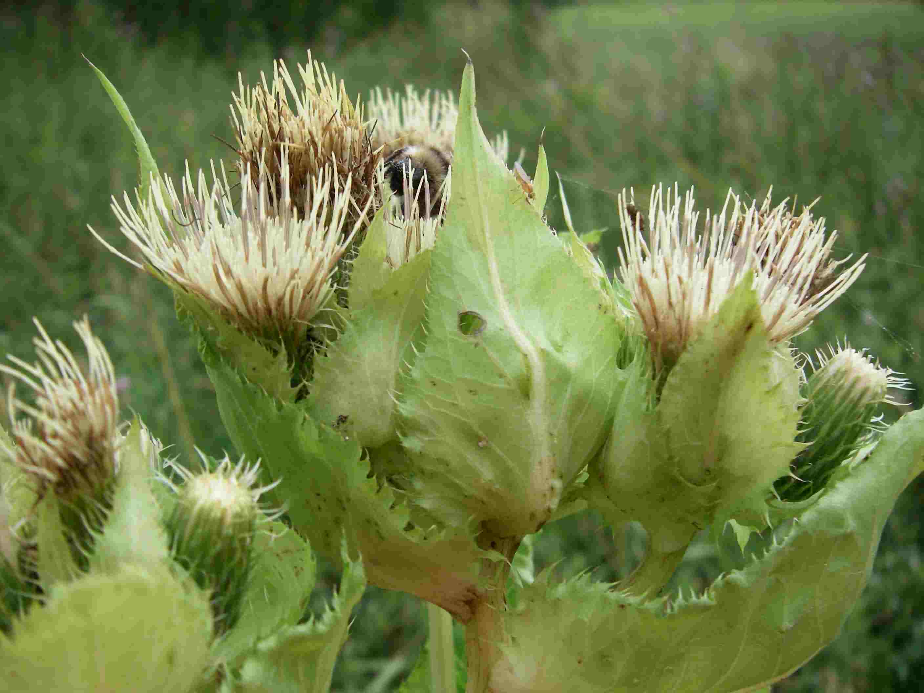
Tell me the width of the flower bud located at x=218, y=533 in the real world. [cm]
1.1 cm.

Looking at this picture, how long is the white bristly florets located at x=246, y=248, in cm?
3.5 cm.

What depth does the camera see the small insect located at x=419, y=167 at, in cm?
22.4 cm.

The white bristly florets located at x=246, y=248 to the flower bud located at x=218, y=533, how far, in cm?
4.1 cm.

